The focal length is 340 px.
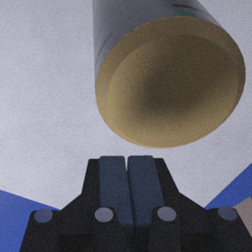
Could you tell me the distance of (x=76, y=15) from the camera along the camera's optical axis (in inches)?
9.11

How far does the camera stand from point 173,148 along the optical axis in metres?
0.311

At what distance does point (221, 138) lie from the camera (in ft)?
1.012

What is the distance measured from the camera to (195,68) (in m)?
0.114

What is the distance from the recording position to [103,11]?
0.148 m

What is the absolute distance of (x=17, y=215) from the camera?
0.350 m

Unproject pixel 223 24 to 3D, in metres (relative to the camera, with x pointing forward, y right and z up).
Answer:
(0.247, 0.069, 0.072)

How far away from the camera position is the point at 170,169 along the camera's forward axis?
326 millimetres

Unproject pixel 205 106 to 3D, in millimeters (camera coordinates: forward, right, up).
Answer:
(123, 28, 7)

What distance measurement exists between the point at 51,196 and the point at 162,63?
25.6cm

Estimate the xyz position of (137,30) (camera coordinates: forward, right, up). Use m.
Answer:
(0.108, 0.004, 0.030)

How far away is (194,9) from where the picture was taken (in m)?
0.118

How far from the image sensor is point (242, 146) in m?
0.316

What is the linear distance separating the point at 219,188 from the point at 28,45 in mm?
229
